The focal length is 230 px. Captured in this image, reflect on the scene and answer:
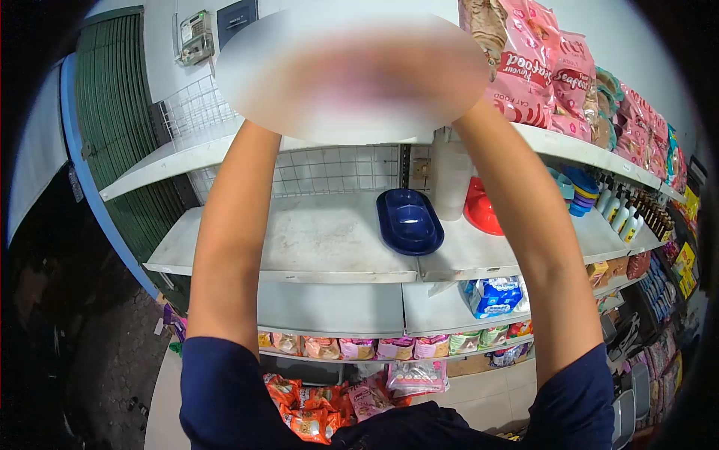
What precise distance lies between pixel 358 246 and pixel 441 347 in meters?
0.599

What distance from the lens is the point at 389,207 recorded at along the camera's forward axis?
584 mm

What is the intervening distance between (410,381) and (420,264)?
93.5 cm

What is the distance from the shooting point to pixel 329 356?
32.87 inches

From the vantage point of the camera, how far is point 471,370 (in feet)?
3.889

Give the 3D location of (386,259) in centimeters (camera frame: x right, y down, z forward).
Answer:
(5.1, 4.8, 48.4)

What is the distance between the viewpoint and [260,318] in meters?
0.747

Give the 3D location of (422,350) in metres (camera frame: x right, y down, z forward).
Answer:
(0.235, 0.446, 0.811)

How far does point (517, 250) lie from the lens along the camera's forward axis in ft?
0.647

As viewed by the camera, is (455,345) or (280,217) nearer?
(280,217)

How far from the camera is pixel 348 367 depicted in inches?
48.66

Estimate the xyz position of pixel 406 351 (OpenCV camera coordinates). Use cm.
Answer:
(17.3, 45.4, 82.2)

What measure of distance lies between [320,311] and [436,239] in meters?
0.430

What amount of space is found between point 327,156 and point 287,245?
0.331 metres

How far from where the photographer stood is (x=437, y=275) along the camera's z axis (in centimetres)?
46.3

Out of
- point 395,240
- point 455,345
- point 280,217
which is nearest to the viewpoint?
point 395,240

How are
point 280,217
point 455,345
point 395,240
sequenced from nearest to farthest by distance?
point 395,240, point 280,217, point 455,345

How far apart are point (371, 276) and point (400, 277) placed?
0.058m

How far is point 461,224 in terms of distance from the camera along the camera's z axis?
55.0 cm

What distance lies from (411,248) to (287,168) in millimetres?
508

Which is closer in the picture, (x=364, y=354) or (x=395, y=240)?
(x=395, y=240)

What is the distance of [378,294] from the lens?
29.93 inches
